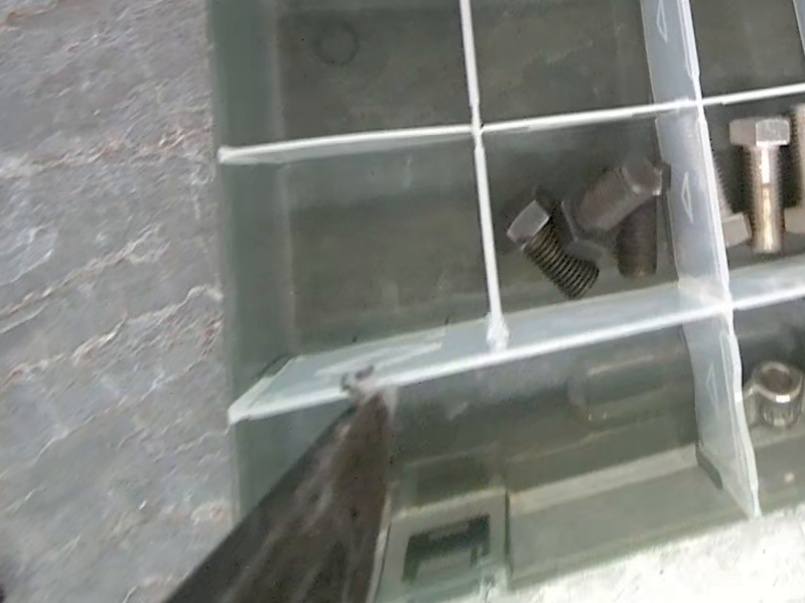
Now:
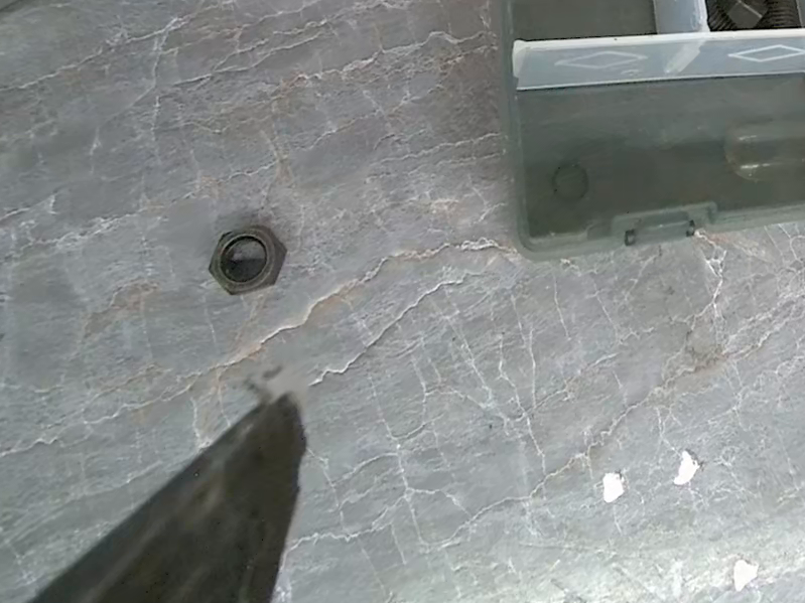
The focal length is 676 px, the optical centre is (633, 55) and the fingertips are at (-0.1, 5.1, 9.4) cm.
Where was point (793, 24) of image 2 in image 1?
[647, 258]
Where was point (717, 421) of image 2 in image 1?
out of view
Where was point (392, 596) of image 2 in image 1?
out of view
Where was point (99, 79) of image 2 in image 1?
out of view
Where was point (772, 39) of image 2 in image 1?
[609, 305]
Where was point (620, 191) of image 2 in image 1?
[431, 467]
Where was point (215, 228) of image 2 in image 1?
out of view
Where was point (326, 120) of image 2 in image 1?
[54, 422]
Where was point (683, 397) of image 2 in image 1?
out of view
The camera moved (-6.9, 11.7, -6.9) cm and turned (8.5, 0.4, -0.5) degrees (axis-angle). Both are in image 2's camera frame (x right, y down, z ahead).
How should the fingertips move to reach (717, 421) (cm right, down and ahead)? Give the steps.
Match in image 1: out of view, so can't triangulate
Estimated depth: about 27.0 cm
Right of the camera: about 3.3 cm
Down from the camera: about 13.7 cm
From the fingertips = (right, down, depth) - fingertips = (3.3, 13.7, 27.0) - (-0.1, 5.1, 9.4) = (3.4, 8.6, 17.6) cm
Would the fingertips close on that exact spot? no
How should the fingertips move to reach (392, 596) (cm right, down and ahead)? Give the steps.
Match in image 1: out of view, so can't triangulate
Estimated depth: about 22.9 cm
Right of the camera: about -8.2 cm
Down from the camera: about 17.2 cm
From the fingertips = (right, down, depth) - fingertips = (-8.2, 17.2, 22.9) - (-0.1, 5.1, 9.4) = (-8.1, 12.1, 13.5) cm
Would the fingertips close on that exact spot? no
